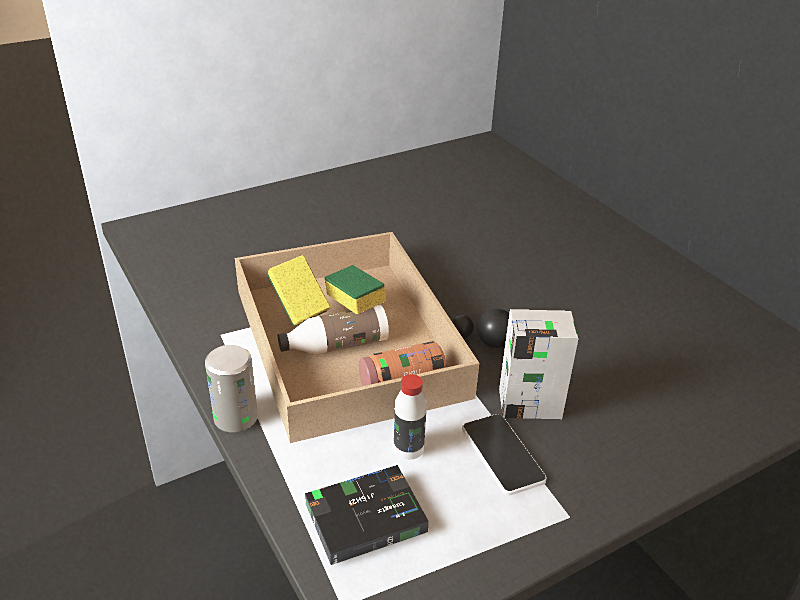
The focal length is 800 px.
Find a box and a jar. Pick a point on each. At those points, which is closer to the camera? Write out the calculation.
Box: at (365, 514), depth ≈ 105.1 cm
Jar: at (401, 363), depth ≈ 123.5 cm
Depths: 105.1 < 123.5
Closer to the camera: box
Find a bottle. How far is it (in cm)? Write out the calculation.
Position in the image: (337, 331)
Edge pixels: (279, 342), (387, 321)
Size in pixels = √((387 − 279)² + (342 − 321)²) = 110 px
Physical size ≈ 18.1 cm
Distance from the camera = focal length × physical size ÷ size in pixels = 800 × 18.1 ÷ 110 = 131.6 cm
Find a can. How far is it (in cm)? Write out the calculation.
Position in the image: (232, 388)
Edge pixels: (226, 345), (236, 431)
Size in pixels = √((236 − 226)² + (431 − 345)²) = 87 px
Physical size ≈ 13.2 cm
Distance from the camera = focal length × physical size ÷ size in pixels = 800 × 13.2 ÷ 87 = 121.4 cm
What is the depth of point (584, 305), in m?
1.48
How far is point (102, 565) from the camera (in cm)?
194.6
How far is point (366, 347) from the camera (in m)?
1.36
